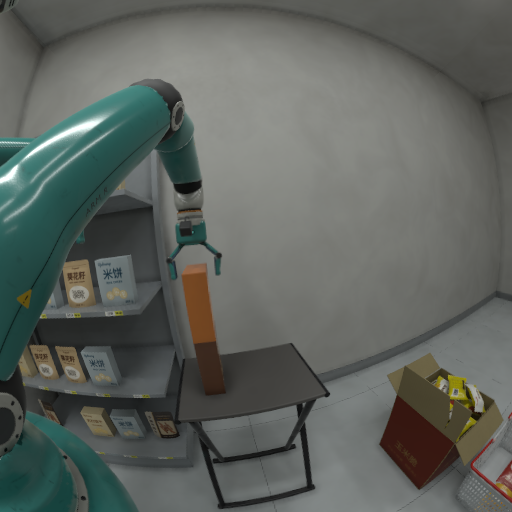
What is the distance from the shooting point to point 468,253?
5.279 ft

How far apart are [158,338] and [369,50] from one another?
2.526m

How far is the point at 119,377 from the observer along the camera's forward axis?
2.526 ft

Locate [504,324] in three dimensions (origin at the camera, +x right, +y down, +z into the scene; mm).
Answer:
(2571, 709, 1309)

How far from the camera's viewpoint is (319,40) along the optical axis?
3.563ft

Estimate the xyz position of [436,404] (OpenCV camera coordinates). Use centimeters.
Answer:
(61.8, 50.9, 50.2)

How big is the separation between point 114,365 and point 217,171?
1017 millimetres

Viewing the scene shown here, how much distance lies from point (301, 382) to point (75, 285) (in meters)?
0.850

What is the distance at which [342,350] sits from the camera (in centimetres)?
138.2

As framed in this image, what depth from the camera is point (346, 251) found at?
1.290 meters

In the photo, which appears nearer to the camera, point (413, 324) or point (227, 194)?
point (227, 194)

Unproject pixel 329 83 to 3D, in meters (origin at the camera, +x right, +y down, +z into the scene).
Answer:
(0.471, -1.106, 1.143)

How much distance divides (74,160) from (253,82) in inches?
52.19

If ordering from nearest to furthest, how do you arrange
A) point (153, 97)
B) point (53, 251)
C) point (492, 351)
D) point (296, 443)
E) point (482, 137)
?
point (53, 251), point (153, 97), point (296, 443), point (492, 351), point (482, 137)

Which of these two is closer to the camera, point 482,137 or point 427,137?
point 427,137

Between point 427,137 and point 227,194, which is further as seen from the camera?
point 427,137

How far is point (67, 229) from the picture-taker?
118 millimetres

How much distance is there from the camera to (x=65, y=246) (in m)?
0.119

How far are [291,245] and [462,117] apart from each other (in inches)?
98.57

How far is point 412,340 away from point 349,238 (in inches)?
44.32

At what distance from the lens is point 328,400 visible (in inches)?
47.20

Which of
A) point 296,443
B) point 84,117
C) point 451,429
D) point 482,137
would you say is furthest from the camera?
point 482,137

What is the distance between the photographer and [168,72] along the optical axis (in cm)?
95.5
